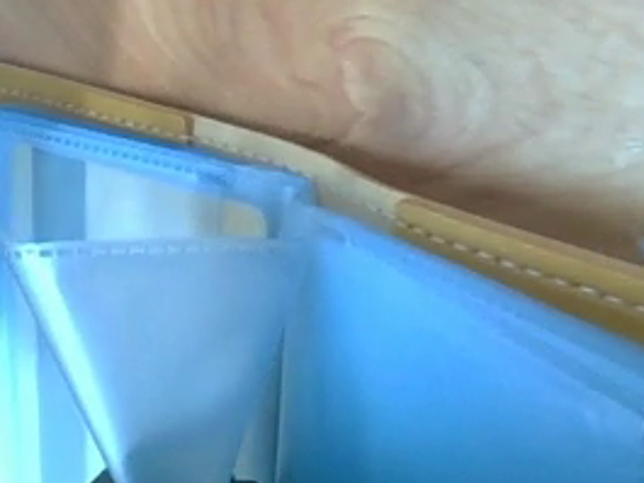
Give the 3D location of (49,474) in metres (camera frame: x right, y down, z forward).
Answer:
(-0.049, 0.042, 0.182)

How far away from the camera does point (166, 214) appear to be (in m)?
0.15

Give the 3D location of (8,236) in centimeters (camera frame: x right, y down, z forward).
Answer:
(-5.6, -0.1, 18.2)

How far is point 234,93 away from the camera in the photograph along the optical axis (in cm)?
14.9

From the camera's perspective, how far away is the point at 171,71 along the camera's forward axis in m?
0.16

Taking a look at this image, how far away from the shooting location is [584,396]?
11.0cm

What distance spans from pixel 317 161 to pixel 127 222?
0.04m

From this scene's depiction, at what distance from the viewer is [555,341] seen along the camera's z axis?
0.12m

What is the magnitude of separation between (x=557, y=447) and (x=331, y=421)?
33mm

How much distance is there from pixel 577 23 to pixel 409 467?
5.4cm

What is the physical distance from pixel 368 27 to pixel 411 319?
0.120 ft

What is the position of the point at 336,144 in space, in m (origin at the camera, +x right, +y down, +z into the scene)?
(0.002, -0.012, 0.140)

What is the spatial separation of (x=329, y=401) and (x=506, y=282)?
0.03m

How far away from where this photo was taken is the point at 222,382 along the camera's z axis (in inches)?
5.18

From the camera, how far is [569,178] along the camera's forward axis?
12.0 centimetres

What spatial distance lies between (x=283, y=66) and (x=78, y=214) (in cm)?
4.6

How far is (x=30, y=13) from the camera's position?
0.573 ft

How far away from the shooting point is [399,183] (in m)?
0.14
